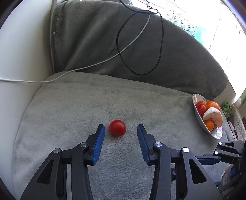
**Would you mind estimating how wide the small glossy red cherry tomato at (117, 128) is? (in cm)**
2.5

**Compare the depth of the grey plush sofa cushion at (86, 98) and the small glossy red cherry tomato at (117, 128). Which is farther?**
grey plush sofa cushion

